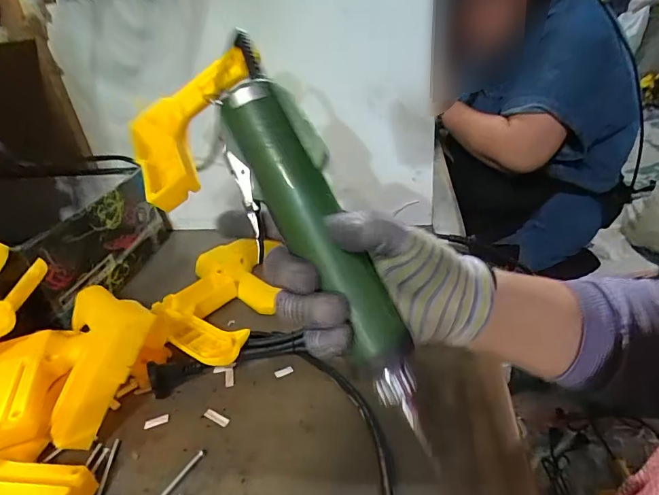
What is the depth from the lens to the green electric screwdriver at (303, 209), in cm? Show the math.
Edges: (221, 110), (430, 450)
Real size across the view ≈ 23.2 cm
Apparent size = √((430 - 221)² + (450 - 110)²) = 399 px
Focal length ≈ 410 px
Depth = focal length × real size / apparent size = 410 × 23.2 / 399 = 23.8 cm
